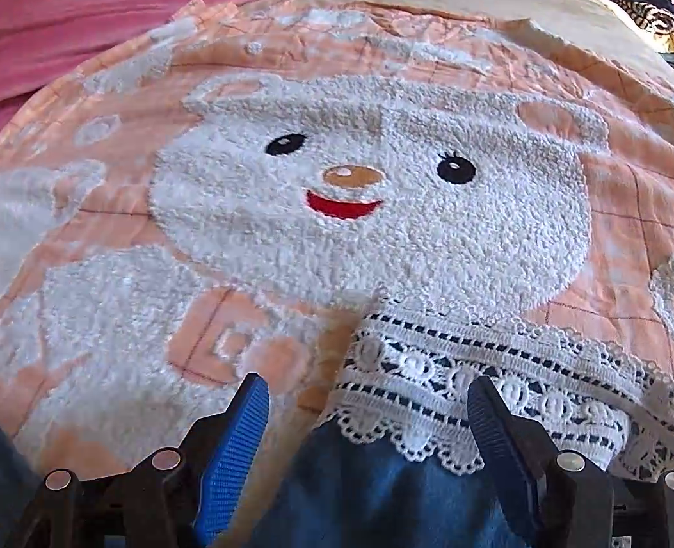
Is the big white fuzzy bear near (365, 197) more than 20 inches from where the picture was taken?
No.
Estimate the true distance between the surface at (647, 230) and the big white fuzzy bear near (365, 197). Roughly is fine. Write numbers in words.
Seven inches.
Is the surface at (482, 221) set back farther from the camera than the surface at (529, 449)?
Yes.
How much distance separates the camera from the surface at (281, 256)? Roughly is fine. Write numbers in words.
Eight inches.
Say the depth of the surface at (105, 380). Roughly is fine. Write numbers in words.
Six inches.
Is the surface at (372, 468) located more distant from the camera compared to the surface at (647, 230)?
No.
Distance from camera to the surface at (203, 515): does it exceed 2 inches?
Yes.
